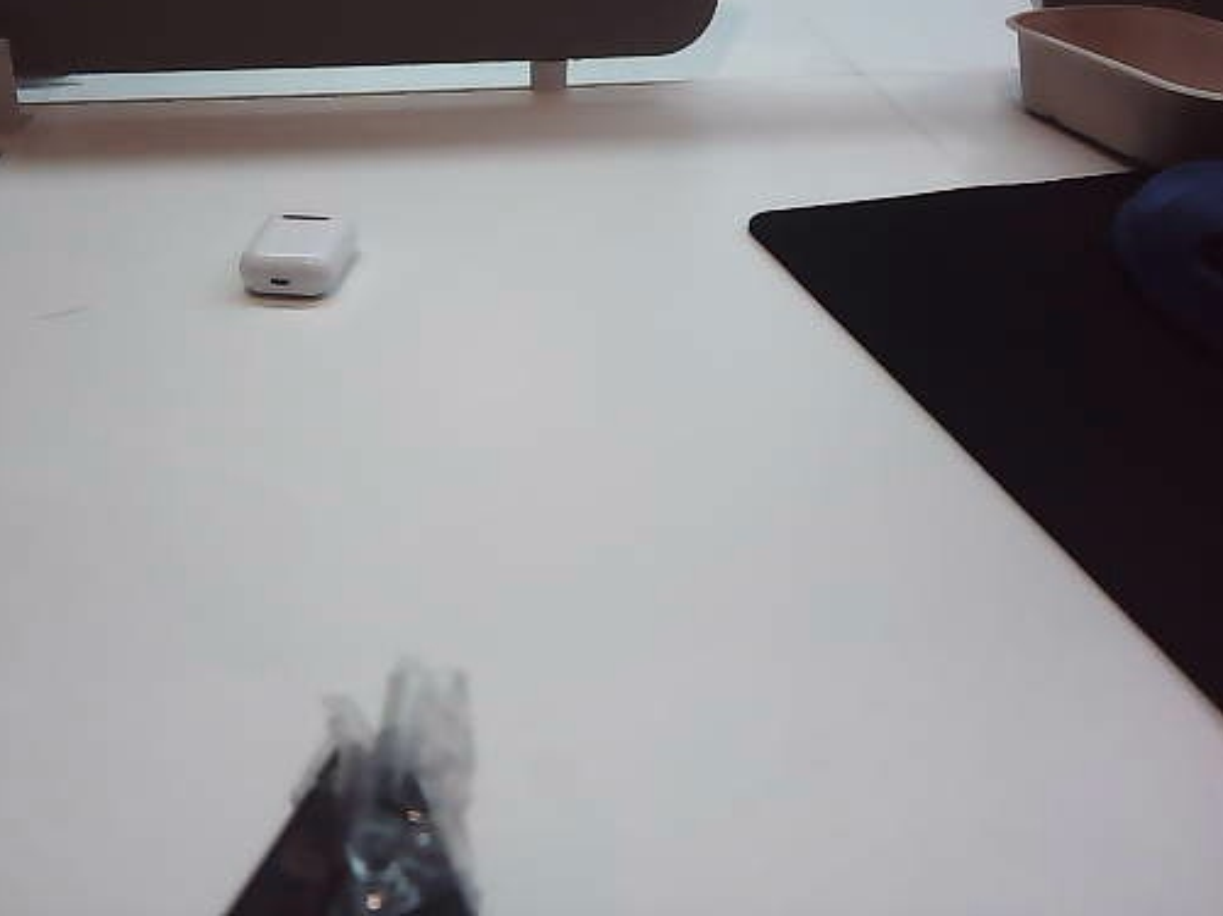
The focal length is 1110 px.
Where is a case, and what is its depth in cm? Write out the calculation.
Pixel: (294, 255)
Endpoints: (240, 256), (357, 256)
Size in the image = 357 - 240 = 117 px
Real size ≈ 5.3 cm
Depth = focal length · real size / size in the image = 1110 · 5.3 / 117 = 50.3 cm
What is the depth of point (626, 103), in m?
0.68
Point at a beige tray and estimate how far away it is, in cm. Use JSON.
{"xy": [1138, 74], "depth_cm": 54.9}
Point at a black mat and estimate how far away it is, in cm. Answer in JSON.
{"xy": [1048, 404], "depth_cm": 39.5}
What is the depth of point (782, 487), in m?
0.36
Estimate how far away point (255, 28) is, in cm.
66.9
